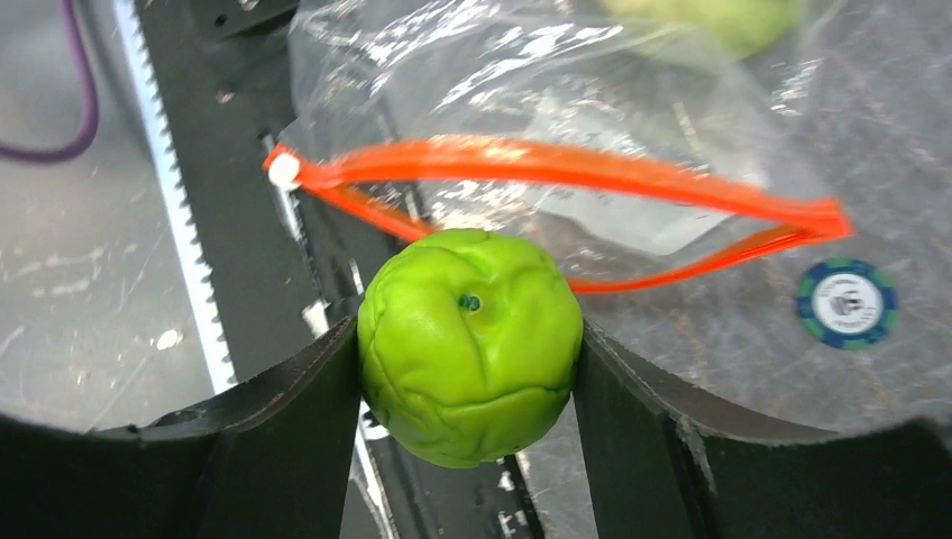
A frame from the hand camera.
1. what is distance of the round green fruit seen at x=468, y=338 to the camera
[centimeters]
Around 11 cm
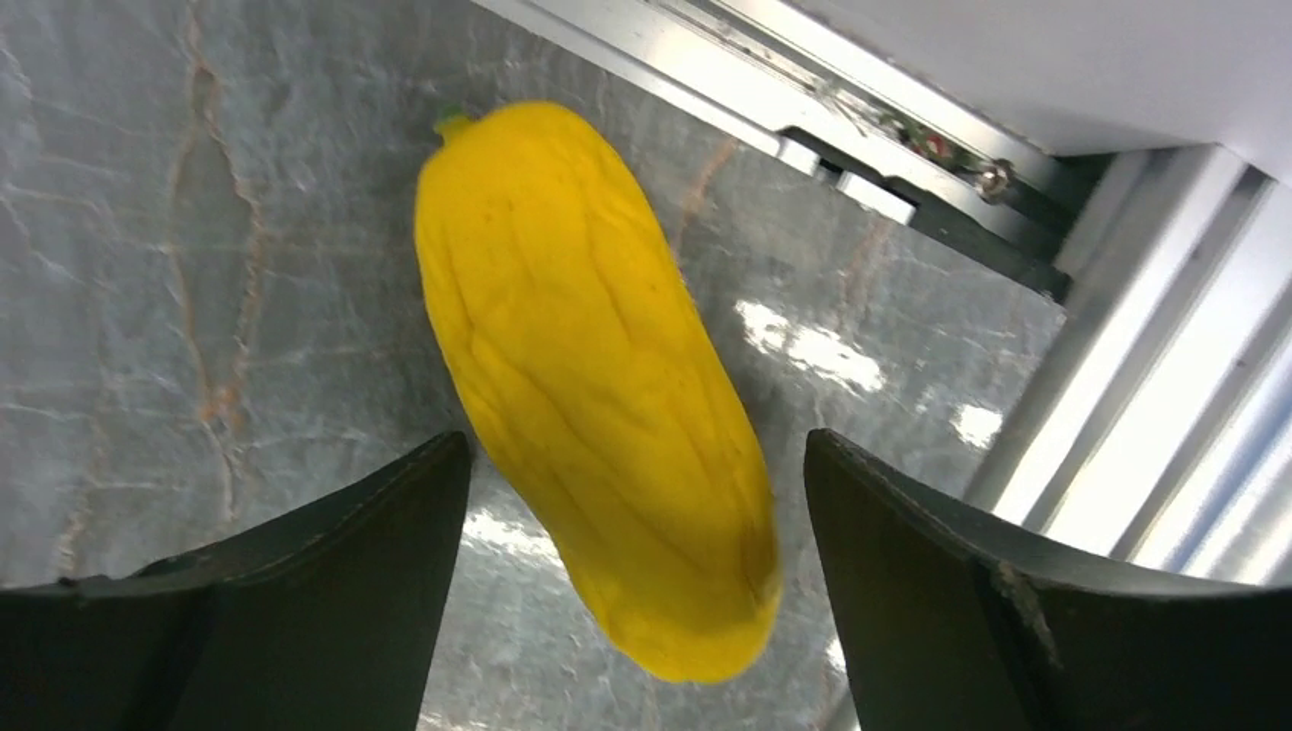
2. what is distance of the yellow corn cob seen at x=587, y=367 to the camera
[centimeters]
Around 11 cm
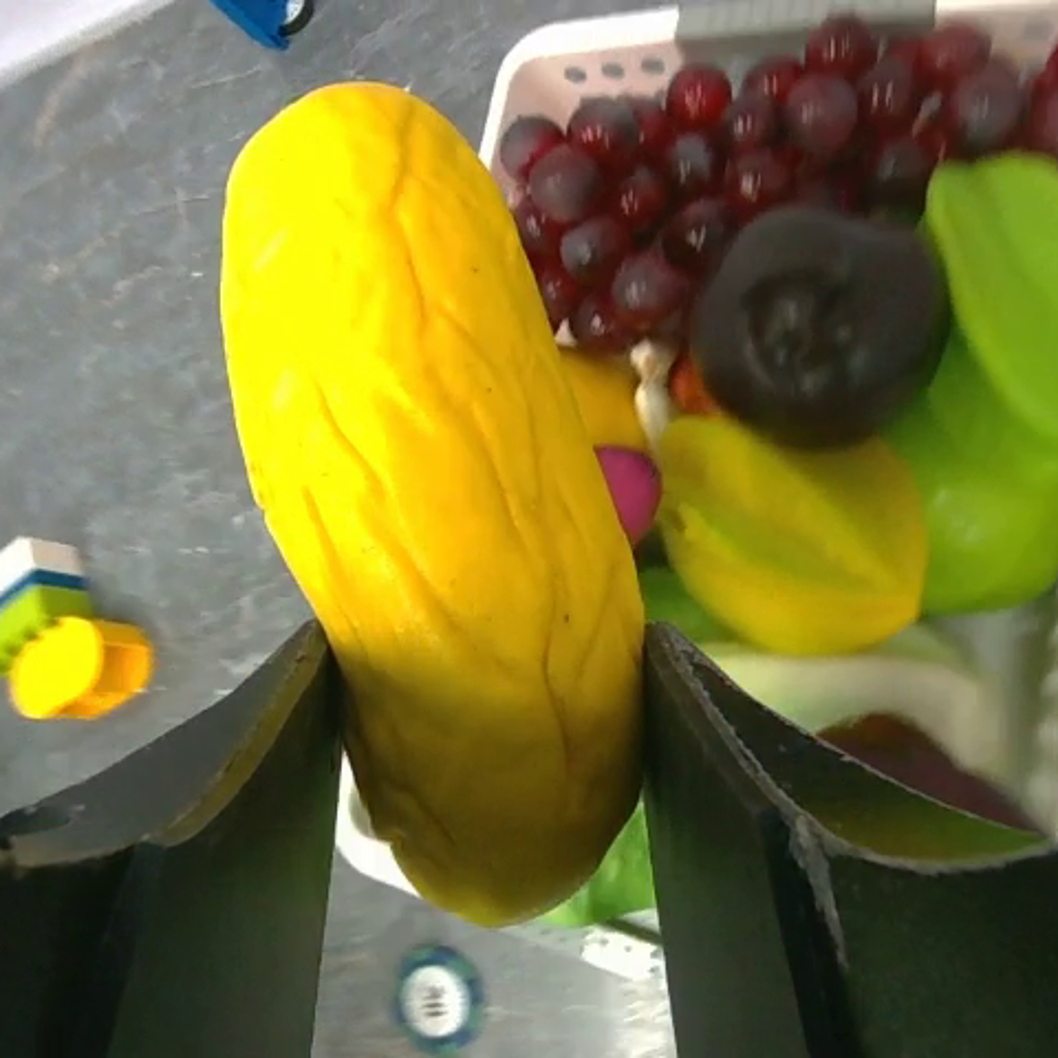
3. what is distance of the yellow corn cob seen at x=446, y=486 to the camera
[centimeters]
Around 12 cm
